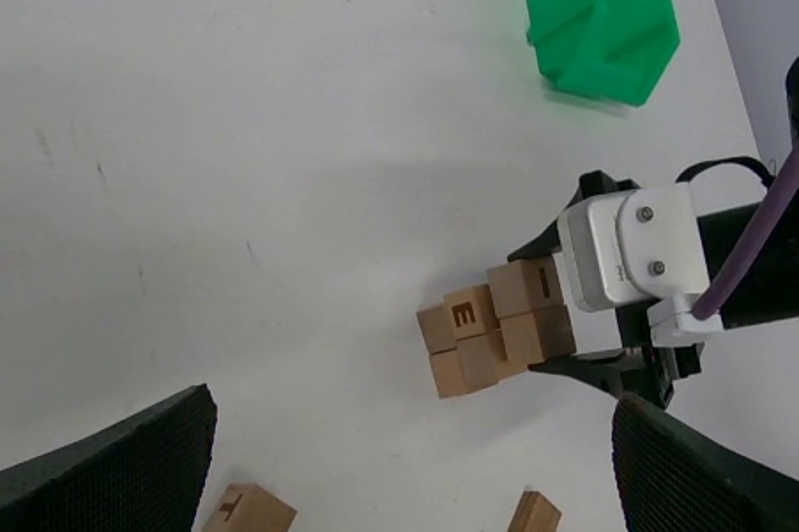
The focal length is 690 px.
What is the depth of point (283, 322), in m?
0.404
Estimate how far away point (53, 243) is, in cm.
33.3
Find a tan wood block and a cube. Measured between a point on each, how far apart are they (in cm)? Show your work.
Tan wood block: at (522, 287), depth ≈ 39.7 cm
Cube: at (538, 336), depth ≈ 39.7 cm
Offset in the image plane ≈ 3.0 cm
Depth offset = 39.7 - 39.7 = 0.0 cm
Distance = √(offset in the image plane² + depth offset²) = √(3.0² + 0.0²) = 3.0 cm
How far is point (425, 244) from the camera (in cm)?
48.5
